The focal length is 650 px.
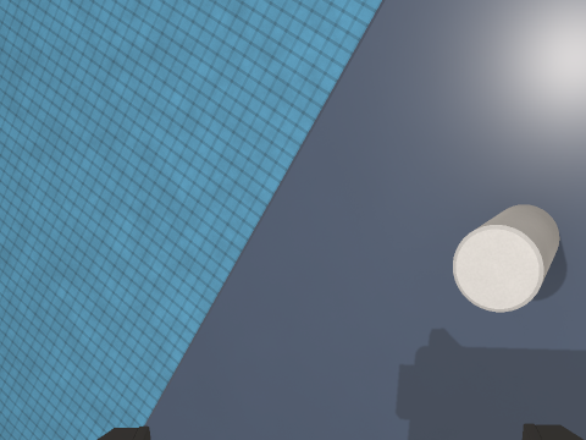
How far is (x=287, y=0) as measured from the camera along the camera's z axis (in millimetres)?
1277

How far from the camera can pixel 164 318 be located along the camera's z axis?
1493 mm

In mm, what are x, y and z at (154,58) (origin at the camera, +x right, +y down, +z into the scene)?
(-304, -355, 1429)

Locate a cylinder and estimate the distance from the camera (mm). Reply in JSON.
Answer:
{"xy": [507, 258], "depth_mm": 185}

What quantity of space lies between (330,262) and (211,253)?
1146 millimetres

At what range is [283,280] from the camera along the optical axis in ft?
0.984

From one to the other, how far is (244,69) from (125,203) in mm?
432

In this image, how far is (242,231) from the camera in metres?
1.378

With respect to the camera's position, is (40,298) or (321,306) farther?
(40,298)

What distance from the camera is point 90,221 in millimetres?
1558

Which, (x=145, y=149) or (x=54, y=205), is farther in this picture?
(x=54, y=205)

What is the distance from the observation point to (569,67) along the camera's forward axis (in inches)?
9.36

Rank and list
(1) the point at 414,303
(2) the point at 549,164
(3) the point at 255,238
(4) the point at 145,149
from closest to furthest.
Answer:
(2) the point at 549,164, (1) the point at 414,303, (3) the point at 255,238, (4) the point at 145,149

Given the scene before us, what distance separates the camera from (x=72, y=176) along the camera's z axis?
1568 millimetres

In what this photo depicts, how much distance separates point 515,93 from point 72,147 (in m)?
1.452

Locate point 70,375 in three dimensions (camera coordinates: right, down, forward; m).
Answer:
(-0.559, 0.391, 1.641)

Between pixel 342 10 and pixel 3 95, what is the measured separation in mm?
920

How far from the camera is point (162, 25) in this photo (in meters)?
1.410
